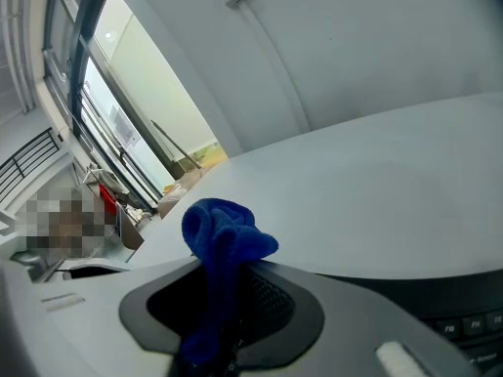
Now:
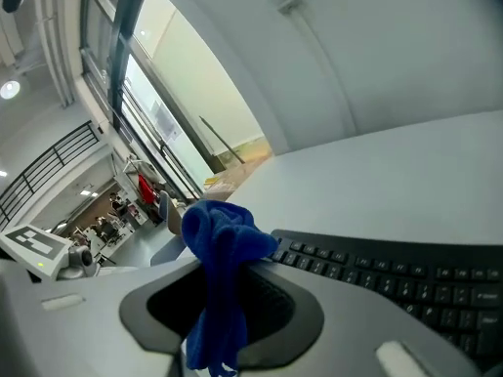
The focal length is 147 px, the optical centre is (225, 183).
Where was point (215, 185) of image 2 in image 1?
[171, 191]
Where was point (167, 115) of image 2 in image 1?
[125, 121]
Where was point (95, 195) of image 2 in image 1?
[57, 209]
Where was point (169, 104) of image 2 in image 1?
[126, 108]
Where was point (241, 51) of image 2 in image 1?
[189, 49]
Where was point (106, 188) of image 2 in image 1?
[69, 201]
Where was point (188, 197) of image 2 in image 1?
[153, 207]
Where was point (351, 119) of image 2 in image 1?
[303, 116]
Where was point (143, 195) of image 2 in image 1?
[105, 207]
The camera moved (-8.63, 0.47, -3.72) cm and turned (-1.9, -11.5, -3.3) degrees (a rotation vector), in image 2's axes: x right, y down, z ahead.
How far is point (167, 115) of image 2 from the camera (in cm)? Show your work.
In image 1: (125, 121)
Lens distortion: too large to triangulate
Depth by eye ≈ 156.2 cm
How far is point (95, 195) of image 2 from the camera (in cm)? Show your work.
In image 1: (57, 209)
Lens distortion: too large to triangulate
Depth by eye ≈ 364.4 cm
